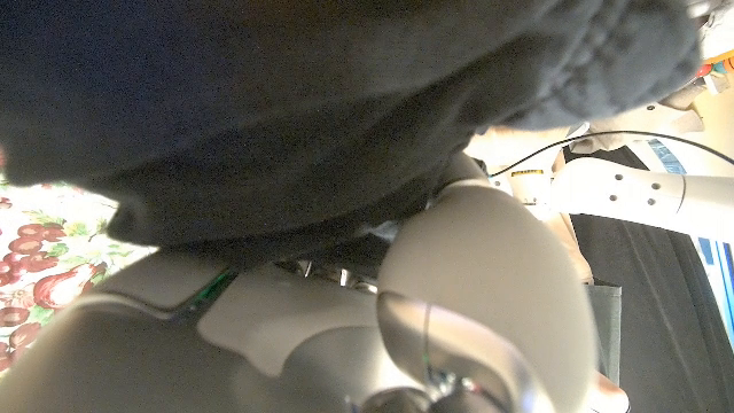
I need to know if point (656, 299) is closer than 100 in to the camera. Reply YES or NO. YES
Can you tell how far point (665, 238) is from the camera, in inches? 52 in
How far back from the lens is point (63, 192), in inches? 16 in
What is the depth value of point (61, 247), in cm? 41 cm
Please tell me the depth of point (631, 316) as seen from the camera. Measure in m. 1.28 m
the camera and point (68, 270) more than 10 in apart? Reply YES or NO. YES
